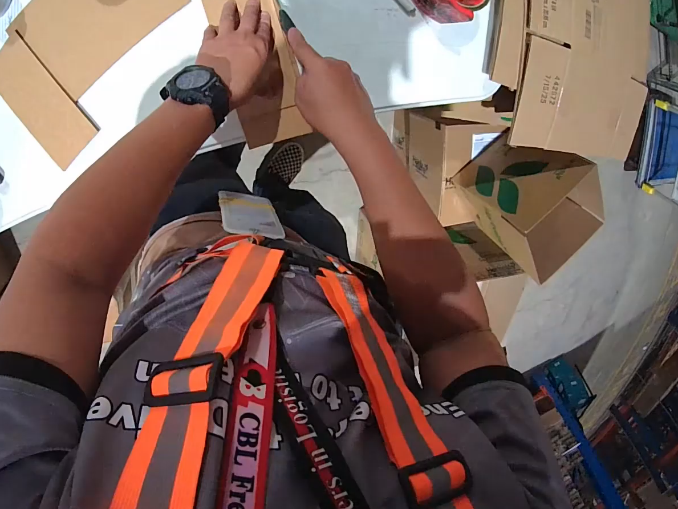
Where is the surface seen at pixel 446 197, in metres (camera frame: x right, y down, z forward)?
(0.317, -0.166, 0.980)

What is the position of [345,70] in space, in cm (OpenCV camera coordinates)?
(1.0, -17.9, 31.0)

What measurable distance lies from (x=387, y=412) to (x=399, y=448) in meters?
0.026

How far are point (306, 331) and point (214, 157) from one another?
58.5cm

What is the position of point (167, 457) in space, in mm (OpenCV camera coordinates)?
(-75, 93, 126)

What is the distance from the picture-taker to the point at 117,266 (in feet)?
0.748

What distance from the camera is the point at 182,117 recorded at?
10.39 inches

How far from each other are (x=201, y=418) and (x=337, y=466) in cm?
7.6

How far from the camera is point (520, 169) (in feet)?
2.715

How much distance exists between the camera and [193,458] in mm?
128

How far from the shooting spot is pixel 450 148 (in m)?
0.890

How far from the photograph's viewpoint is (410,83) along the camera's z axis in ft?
1.496

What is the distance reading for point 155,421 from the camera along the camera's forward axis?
0.142 metres

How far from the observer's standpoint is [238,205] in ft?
1.314

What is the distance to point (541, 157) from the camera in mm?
789
